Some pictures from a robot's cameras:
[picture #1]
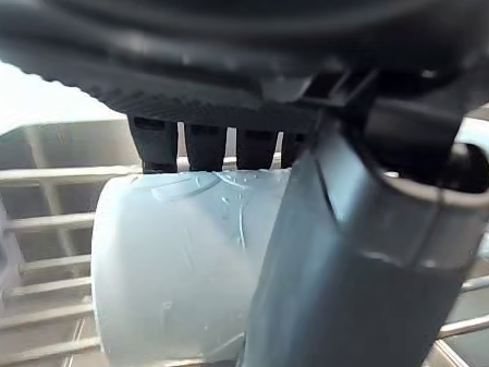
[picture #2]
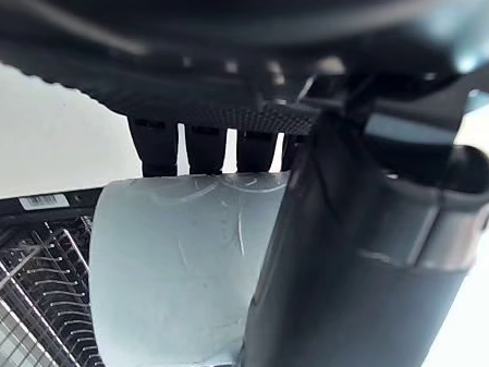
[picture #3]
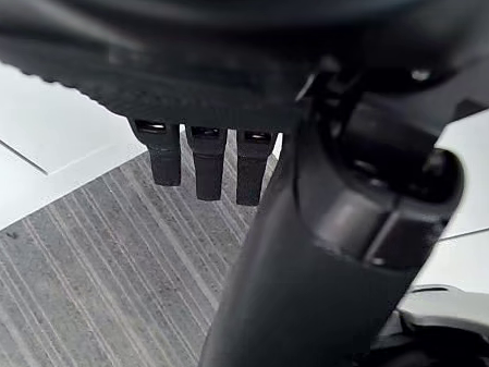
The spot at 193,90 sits 6.3 cm from the camera.
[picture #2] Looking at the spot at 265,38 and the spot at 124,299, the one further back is the spot at 124,299.
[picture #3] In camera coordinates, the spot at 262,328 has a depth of 6.7 cm.
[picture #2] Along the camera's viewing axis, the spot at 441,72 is 5.3 cm out.
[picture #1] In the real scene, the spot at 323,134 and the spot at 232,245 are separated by 5.0 cm, point to point.
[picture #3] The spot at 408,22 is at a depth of 4.8 cm.
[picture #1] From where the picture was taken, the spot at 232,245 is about 9.7 cm away.
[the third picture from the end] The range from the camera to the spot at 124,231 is 9.9 cm.
